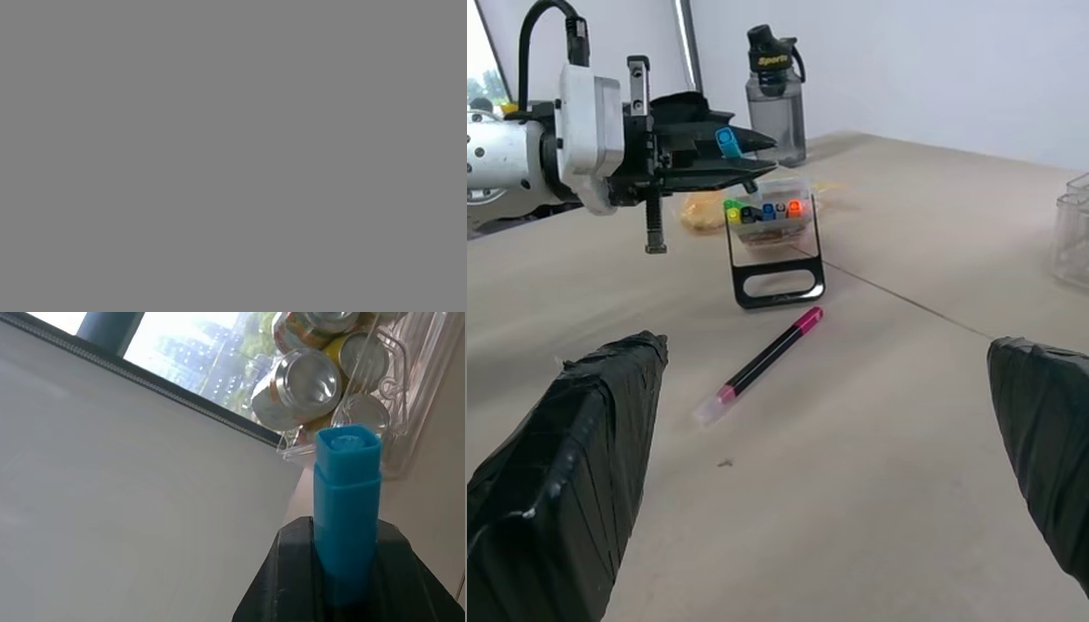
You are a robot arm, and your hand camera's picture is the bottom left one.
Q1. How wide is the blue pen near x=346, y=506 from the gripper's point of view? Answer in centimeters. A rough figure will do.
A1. ~1 cm

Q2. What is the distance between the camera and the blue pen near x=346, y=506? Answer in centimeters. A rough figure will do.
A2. ~7 cm

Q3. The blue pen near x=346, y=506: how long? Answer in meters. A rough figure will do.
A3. ~0.03 m

